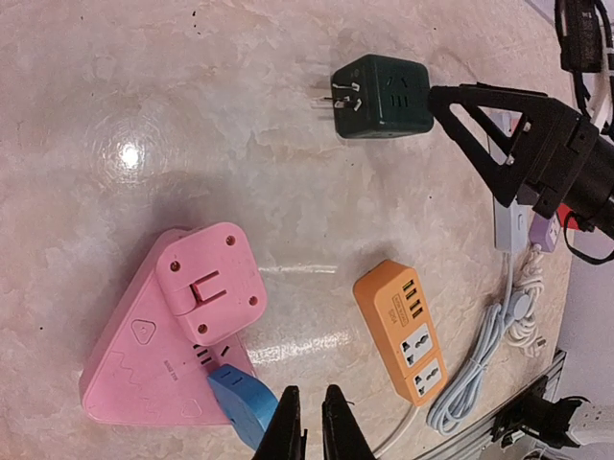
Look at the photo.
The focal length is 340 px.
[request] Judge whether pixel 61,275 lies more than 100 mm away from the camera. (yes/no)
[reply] yes
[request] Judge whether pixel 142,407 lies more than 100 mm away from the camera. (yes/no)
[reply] yes
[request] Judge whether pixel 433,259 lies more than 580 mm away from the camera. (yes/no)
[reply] no
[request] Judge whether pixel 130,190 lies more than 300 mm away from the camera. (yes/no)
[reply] no
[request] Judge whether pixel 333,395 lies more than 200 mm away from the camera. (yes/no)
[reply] no
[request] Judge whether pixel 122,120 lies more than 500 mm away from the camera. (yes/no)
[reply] no
